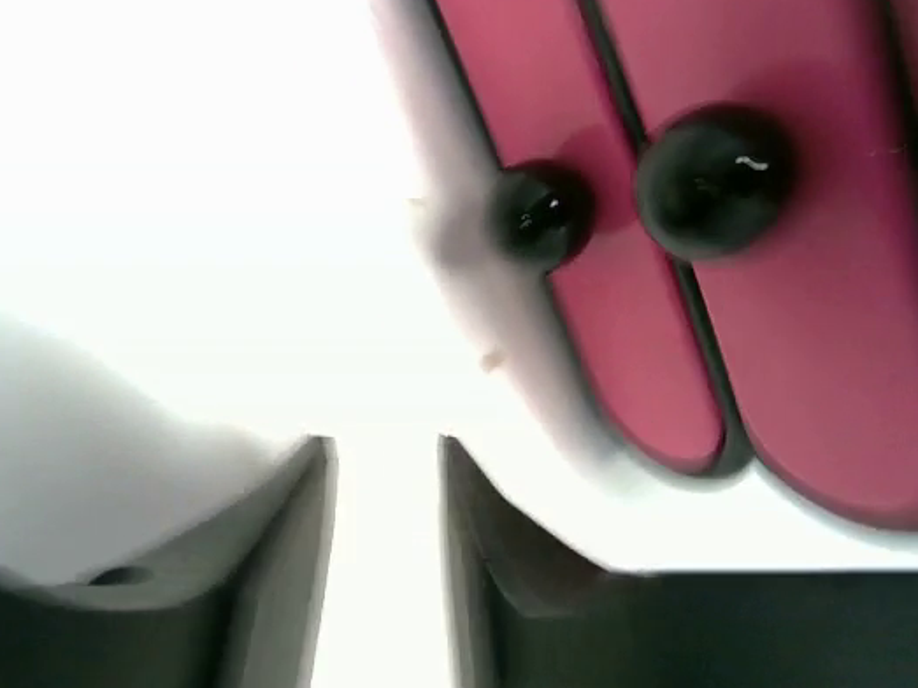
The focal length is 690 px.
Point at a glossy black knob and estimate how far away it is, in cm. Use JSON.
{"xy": [715, 178], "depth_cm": 12.8}
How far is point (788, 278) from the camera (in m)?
0.145
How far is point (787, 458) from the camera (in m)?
0.174
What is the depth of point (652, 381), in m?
0.207
